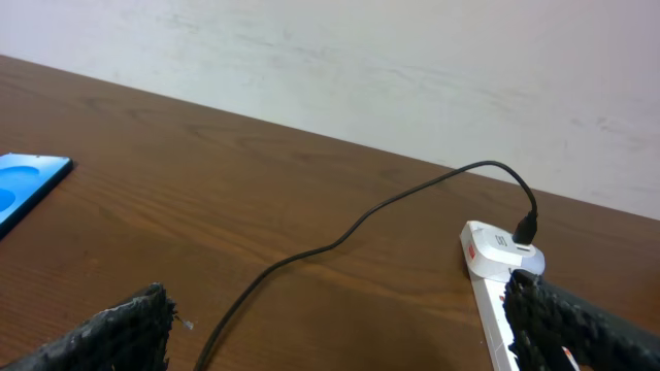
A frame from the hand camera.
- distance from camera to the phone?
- 0.369 meters
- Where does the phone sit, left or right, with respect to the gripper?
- left
